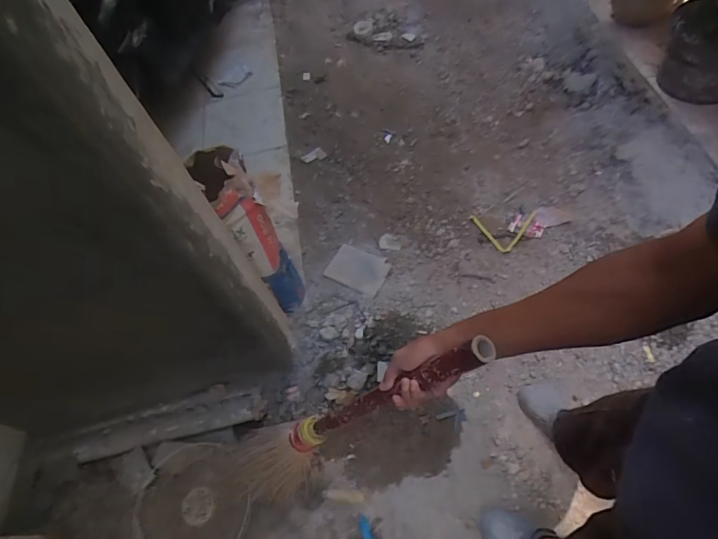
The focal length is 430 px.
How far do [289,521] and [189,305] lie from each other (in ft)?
2.53

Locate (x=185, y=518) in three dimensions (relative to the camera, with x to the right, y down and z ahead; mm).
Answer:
(-555, 796, 1381)

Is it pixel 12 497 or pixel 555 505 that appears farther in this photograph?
pixel 12 497

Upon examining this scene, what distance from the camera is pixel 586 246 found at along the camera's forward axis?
5.593 ft

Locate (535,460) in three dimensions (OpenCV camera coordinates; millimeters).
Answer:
(540, 582, 1321)

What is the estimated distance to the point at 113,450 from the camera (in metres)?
1.61

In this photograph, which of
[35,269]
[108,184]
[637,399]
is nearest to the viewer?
[637,399]

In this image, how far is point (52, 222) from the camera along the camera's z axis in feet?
2.62

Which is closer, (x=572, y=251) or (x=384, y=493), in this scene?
(x=384, y=493)

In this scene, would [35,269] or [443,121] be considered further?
[443,121]

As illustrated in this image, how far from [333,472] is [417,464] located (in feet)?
0.88

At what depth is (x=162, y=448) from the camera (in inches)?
58.59

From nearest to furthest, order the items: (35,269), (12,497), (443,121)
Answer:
(35,269)
(12,497)
(443,121)

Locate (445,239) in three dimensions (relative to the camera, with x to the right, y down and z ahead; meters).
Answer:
(0.358, -0.126, 1.798)

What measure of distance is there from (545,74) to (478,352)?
2299mm

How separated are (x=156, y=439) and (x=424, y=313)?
1087mm

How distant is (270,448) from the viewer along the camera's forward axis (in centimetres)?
110.1

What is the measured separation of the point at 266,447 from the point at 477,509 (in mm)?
668

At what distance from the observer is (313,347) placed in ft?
5.26

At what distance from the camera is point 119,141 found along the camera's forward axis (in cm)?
72.1

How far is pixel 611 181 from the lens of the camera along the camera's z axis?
1819mm

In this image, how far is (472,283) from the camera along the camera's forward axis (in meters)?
1.67

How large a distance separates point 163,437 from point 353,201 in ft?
4.08
